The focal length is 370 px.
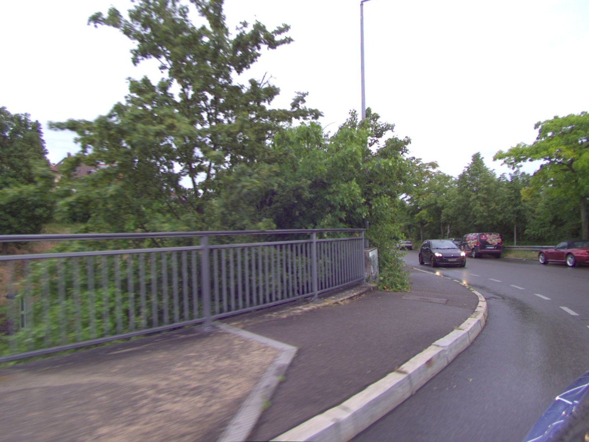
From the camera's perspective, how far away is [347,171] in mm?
10138

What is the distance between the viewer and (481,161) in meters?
35.2

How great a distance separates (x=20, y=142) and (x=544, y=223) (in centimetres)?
4518

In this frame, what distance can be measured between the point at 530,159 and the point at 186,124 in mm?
25064

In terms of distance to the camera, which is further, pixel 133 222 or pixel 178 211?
pixel 178 211

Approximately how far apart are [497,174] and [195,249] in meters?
34.7

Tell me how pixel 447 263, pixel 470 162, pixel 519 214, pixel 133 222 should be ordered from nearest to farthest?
pixel 133 222 < pixel 447 263 < pixel 519 214 < pixel 470 162

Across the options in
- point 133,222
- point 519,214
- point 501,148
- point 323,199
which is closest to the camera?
point 133,222

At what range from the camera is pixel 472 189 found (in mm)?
35677

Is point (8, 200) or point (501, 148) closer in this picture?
point (8, 200)

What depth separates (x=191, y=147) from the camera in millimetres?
6276

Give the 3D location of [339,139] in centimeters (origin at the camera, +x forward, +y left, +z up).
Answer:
(880, -106, 187)

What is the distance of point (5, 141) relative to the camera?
97.6ft

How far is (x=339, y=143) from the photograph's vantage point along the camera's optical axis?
8701 mm

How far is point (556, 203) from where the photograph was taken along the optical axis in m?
23.6

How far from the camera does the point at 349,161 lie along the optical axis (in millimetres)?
8848

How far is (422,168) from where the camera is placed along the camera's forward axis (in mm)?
53094

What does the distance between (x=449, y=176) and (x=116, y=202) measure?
148 feet

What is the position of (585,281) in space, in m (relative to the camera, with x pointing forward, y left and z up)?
(12.00, -9.08, -1.82)

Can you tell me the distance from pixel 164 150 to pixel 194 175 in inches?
43.0

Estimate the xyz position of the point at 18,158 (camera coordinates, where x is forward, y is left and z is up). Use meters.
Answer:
(32.34, 25.54, 5.53)

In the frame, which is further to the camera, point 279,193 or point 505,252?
point 505,252

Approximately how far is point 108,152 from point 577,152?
22411mm
